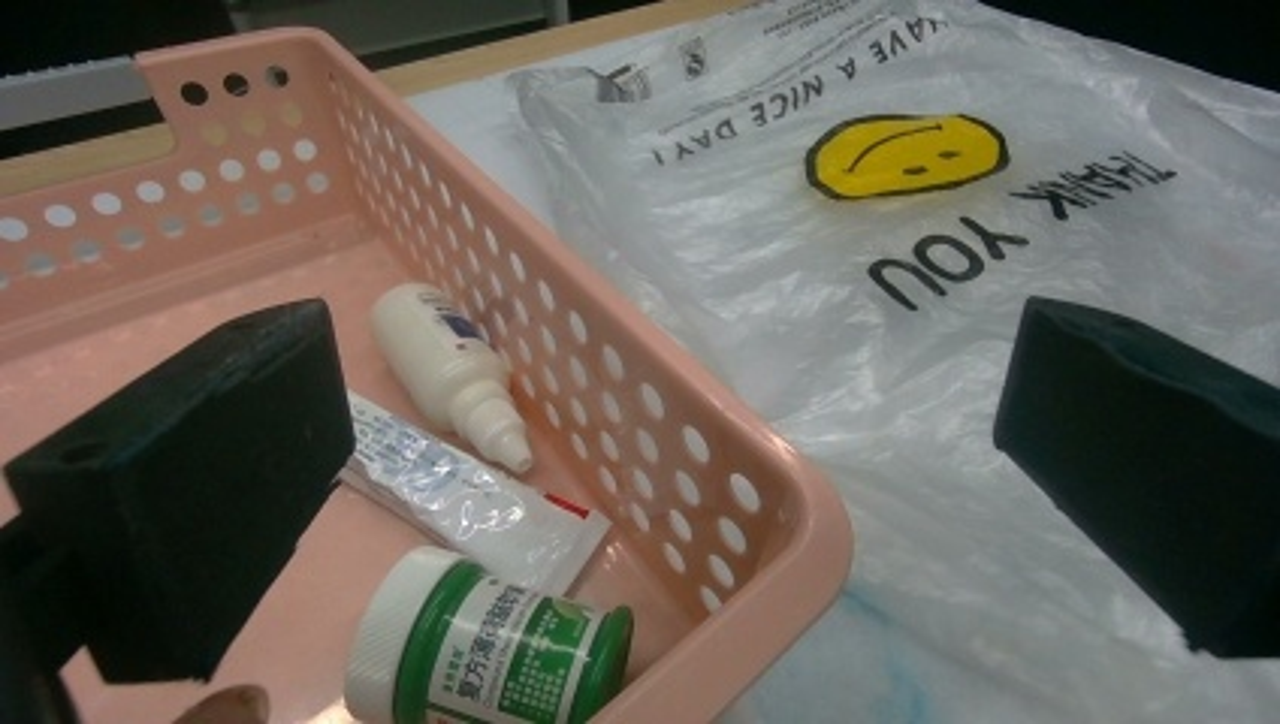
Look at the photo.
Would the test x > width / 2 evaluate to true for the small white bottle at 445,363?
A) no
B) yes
A
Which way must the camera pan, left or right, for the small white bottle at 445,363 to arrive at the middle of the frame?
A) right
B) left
B
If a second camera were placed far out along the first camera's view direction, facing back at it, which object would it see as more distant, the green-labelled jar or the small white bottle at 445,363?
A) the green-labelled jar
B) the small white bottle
A
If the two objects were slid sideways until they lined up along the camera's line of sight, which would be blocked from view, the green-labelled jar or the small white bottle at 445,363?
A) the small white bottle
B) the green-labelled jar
A
